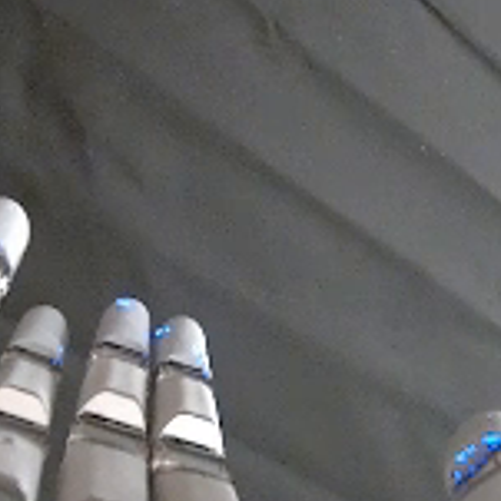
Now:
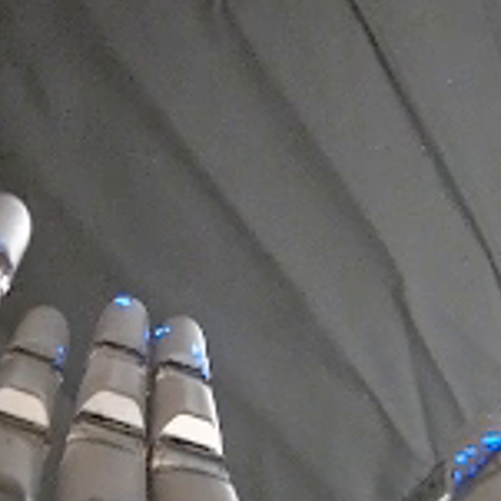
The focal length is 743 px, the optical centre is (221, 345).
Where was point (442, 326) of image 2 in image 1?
out of view
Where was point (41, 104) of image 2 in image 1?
[137, 181]
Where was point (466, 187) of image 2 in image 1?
out of view
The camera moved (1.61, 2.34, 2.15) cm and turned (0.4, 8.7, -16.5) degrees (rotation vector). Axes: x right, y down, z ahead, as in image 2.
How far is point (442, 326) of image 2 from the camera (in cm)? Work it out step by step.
Match in image 1: out of view, so can't triangulate
Depth: about 70.5 cm
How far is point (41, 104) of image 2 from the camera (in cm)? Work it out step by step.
Match in image 1: (137, 181)
Lens distortion: small, but non-square pixels can throw off triangulation
Depth: about 54.6 cm
